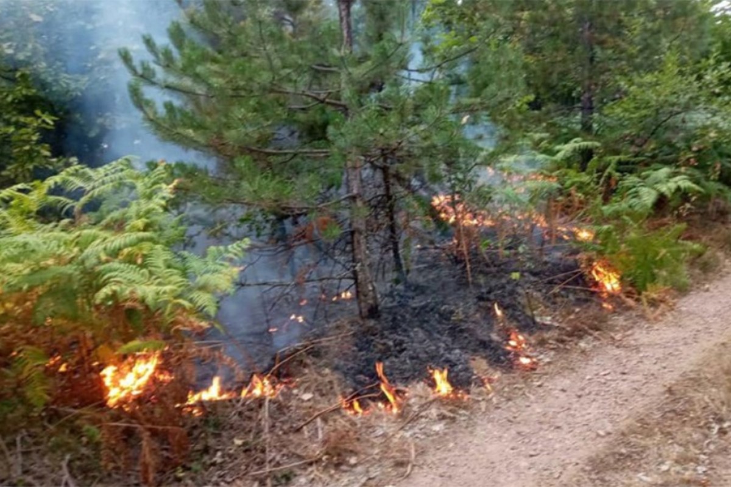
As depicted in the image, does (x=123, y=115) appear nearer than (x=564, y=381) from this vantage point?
No

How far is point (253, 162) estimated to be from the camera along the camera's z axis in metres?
5.70

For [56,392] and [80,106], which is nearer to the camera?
[56,392]

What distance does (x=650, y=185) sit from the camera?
825 cm

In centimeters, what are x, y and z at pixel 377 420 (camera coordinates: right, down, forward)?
(11, 150, 520)

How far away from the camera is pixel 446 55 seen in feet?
19.9

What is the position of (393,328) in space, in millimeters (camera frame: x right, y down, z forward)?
(288, 884, 6406)

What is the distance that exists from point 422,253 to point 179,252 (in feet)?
11.8

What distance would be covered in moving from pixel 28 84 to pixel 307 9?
429cm

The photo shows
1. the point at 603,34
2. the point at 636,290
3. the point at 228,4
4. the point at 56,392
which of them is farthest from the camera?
the point at 603,34

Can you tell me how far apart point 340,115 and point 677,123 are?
18.8ft

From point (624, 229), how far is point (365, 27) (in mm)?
4032

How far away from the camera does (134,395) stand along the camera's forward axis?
448 centimetres

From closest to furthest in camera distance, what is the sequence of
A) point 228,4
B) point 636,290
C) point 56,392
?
point 56,392 → point 228,4 → point 636,290

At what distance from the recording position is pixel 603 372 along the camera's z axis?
5680 millimetres

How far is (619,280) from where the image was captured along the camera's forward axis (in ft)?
23.3

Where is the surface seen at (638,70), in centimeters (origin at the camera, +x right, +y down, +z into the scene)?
(389, -247, 879)

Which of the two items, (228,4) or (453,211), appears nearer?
(228,4)

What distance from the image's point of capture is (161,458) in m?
4.54

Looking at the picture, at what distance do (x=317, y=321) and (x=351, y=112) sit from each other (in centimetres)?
243

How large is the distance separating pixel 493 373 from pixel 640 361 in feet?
4.53

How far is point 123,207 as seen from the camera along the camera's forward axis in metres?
5.79

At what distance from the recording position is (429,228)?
7.25 m
